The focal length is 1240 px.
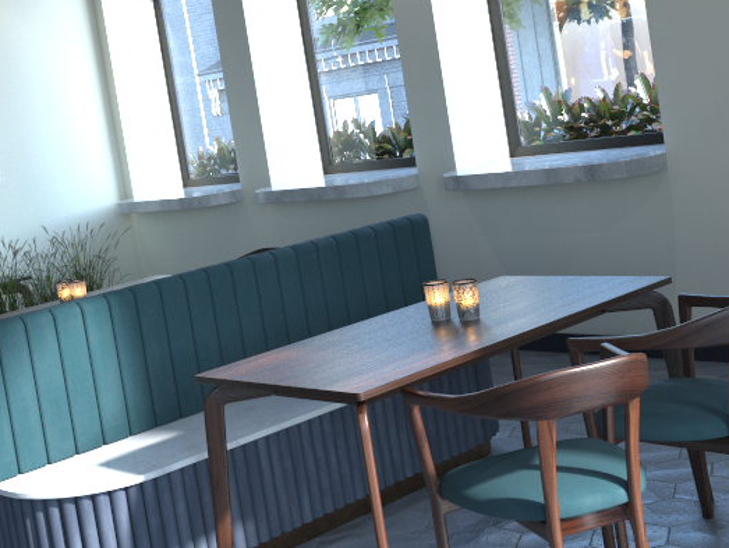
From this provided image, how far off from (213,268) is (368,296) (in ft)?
2.58

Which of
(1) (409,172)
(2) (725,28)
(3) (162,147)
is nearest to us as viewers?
(2) (725,28)

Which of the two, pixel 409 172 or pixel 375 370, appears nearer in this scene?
pixel 375 370

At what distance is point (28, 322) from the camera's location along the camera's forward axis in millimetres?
3996

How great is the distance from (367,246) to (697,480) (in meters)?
1.62

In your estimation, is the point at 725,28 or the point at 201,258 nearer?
the point at 725,28

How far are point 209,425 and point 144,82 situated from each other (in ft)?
19.8

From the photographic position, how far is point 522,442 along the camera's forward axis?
16.9 feet

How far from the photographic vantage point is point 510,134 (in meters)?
7.20

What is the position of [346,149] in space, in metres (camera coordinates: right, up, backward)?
(-0.12, 0.82, -8.19)

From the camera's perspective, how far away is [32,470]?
4018 millimetres

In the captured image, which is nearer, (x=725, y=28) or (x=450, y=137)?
(x=725, y=28)

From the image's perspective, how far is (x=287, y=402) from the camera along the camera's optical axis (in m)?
4.46

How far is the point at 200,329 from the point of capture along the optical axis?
4.48m

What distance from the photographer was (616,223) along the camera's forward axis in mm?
6257

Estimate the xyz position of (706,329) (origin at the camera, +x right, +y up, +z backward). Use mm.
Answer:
(908, -145, -3434)

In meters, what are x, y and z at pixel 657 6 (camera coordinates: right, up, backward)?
(1.36, 1.25, -5.84)

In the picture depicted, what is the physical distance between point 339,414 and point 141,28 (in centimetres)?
561

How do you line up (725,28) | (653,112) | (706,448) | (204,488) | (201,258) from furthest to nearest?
1. (201,258)
2. (653,112)
3. (725,28)
4. (204,488)
5. (706,448)

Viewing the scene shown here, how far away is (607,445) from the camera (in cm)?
340

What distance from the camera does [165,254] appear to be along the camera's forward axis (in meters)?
9.04

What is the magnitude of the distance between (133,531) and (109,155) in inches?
225

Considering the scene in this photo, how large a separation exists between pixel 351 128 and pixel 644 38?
2.25 meters
